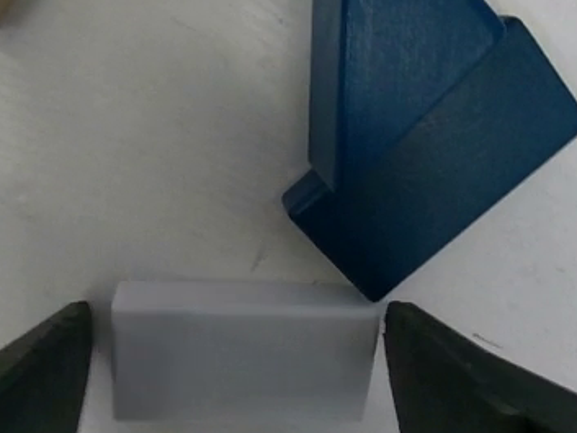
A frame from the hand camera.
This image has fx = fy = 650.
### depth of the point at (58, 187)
The point at (58, 187) has a depth from the camera of 13.7 centimeters.

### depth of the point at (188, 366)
The point at (188, 366) has a depth from the camera of 14.2 centimeters.

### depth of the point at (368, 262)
The point at (368, 262) has a depth from the camera of 13.5 centimeters.

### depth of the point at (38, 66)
The point at (38, 66) has a depth from the camera of 12.8 centimeters.

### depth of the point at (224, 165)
The point at (224, 165) has a depth from the camera of 14.1 centimeters.

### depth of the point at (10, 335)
The point at (10, 335) has a depth from the camera of 14.7 centimeters.

